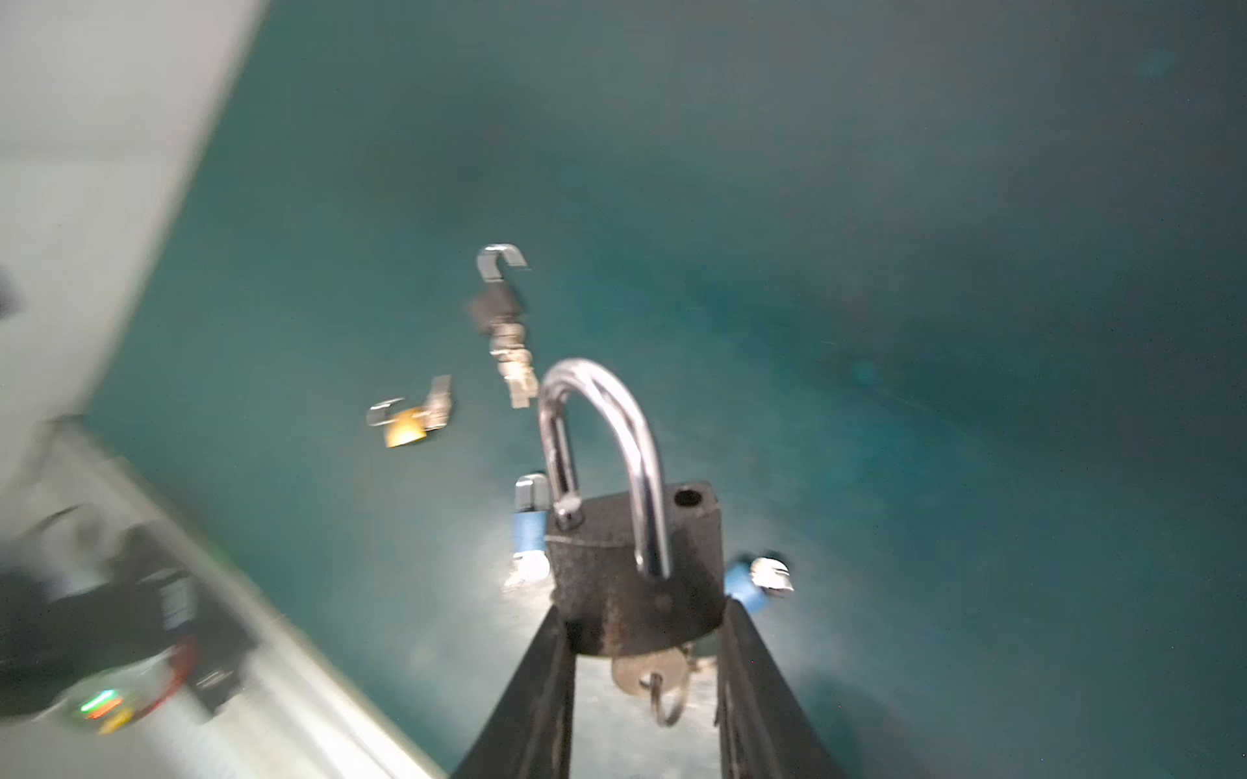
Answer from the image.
What's the real length of the padlock at (x=634, y=547), longest dimension? I need it in m. A rough figure will do. Leave out the unit.
0.05
From this photo, how wide is the padlock at (x=634, y=547)? I need it in m. A rough figure will do. Leave out the unit.
0.03
How far back from the lens is the padlock at (x=634, y=547)? I need it in m. A rough figure will do. Leave out the unit.
0.08
